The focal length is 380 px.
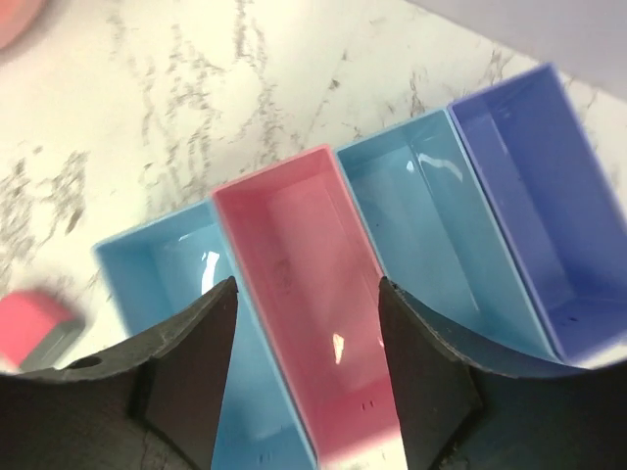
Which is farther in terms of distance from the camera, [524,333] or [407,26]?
[407,26]

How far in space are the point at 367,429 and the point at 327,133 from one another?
0.21 metres

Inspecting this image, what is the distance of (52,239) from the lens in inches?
11.24

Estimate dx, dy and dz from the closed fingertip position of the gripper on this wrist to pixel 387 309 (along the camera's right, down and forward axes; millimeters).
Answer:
(28, 4, -19)

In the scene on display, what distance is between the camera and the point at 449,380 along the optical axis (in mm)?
73

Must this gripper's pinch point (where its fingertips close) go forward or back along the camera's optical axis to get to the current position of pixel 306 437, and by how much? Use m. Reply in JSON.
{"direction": "forward", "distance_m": 0.060}

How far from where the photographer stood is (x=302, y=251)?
0.29 metres

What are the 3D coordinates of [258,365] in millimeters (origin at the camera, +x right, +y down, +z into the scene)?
(-40, 96, 283)

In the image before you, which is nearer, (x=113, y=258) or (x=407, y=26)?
(x=113, y=258)

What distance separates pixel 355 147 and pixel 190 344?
0.17 metres

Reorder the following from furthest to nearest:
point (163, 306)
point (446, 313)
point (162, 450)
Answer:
point (446, 313) → point (163, 306) → point (162, 450)

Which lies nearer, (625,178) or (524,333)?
(524,333)

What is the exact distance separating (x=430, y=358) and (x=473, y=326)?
230 mm

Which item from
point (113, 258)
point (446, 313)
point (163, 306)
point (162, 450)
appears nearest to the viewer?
point (162, 450)

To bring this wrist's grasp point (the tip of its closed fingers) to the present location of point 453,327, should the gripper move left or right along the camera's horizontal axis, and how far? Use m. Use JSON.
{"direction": "right", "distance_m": 0.037}

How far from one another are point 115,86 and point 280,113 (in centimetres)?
13.0

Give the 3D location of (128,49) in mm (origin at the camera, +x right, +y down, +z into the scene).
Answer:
(-143, -146, 296)

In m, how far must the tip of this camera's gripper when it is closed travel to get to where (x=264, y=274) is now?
0.14

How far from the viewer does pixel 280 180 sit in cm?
26.0

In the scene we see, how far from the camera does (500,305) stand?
0.26 metres

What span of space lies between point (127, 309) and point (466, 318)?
236mm

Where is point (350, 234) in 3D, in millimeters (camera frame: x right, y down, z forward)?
(29, -1, 291)

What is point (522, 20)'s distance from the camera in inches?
11.57

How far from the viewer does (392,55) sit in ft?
1.00

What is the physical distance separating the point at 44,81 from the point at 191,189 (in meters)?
0.14

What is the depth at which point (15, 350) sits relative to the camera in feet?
0.85

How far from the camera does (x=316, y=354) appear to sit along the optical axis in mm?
284
